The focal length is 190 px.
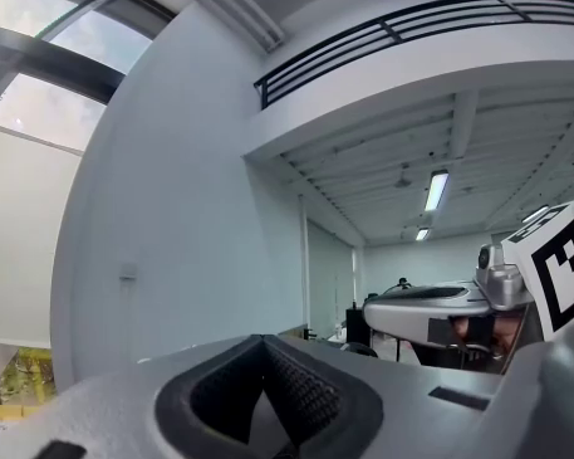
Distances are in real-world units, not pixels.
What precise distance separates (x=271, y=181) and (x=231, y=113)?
33.34 inches

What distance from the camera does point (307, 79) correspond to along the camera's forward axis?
175.7 centimetres

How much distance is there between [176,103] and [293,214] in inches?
69.82

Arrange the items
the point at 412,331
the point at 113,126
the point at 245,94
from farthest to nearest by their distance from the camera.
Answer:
1. the point at 245,94
2. the point at 113,126
3. the point at 412,331

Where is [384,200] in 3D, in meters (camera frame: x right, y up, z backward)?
(1.773, 0.529, -3.302)

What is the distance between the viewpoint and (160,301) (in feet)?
2.867

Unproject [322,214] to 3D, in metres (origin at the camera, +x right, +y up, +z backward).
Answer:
(0.622, 0.268, -3.355)

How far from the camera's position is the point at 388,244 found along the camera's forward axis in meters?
5.429

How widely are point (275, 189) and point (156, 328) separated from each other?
71.27 inches

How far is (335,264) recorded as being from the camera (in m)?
3.894

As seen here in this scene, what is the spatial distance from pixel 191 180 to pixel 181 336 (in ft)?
3.428

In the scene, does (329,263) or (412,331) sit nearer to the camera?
(412,331)

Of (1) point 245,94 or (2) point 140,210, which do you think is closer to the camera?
(2) point 140,210

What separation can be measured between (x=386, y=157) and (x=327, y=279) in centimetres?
213.2

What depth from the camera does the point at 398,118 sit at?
5.319 feet

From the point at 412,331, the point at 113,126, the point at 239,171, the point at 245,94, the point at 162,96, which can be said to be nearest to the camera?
the point at 412,331

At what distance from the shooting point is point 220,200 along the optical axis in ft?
4.663

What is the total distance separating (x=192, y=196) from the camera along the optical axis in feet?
3.945

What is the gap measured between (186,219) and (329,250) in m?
3.045

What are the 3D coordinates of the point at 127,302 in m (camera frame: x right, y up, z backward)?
(-0.807, -0.371, -0.719)

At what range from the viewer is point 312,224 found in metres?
3.222

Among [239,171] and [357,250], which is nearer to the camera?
[239,171]

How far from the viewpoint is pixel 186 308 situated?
1.004 metres
